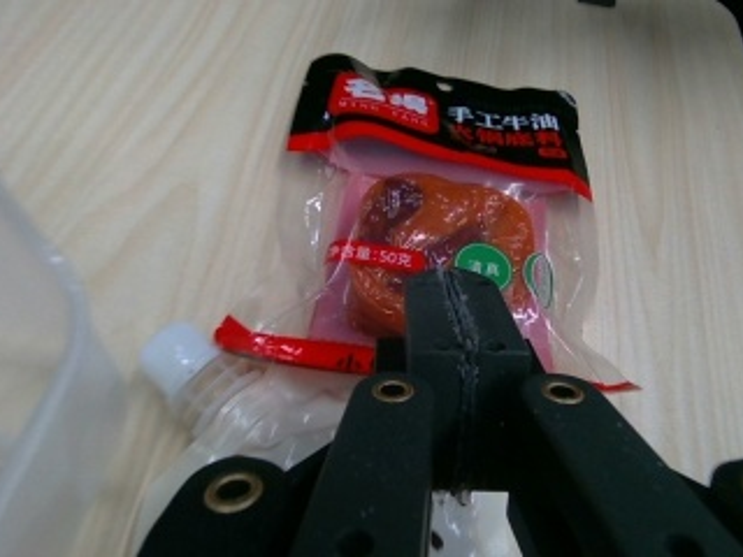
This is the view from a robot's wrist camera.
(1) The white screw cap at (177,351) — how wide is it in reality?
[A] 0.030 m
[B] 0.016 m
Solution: B
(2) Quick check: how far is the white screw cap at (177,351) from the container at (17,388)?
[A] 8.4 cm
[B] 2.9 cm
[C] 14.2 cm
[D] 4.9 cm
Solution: D
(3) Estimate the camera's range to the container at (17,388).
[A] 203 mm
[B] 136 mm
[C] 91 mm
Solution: B
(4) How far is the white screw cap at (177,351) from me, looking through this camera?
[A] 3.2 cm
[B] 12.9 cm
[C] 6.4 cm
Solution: B
